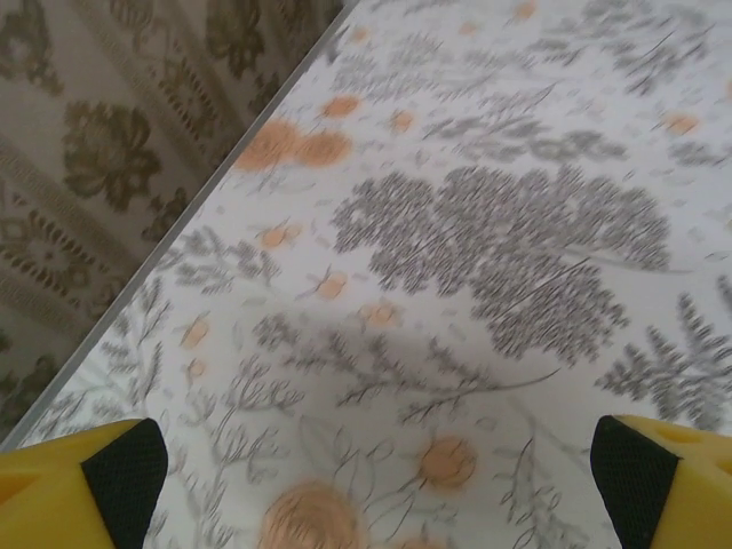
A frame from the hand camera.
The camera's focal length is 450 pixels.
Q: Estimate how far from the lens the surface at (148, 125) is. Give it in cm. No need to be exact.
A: around 29 centimetres
